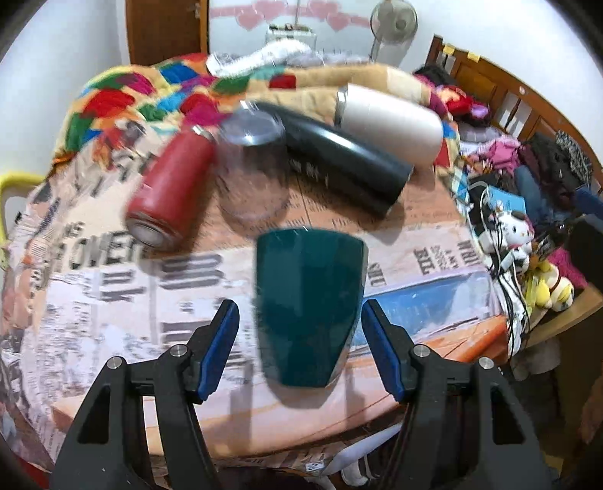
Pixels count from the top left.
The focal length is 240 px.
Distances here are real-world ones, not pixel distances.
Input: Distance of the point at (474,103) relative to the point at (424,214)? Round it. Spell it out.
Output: thirty-eight inches
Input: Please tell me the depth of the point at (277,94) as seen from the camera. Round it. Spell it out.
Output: twenty-one inches
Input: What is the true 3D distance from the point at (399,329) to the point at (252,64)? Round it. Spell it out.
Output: thirty-six inches
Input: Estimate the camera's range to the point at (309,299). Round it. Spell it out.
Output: five inches
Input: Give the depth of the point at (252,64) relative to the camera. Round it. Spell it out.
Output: twenty-six inches
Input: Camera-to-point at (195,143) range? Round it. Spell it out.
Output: eight inches
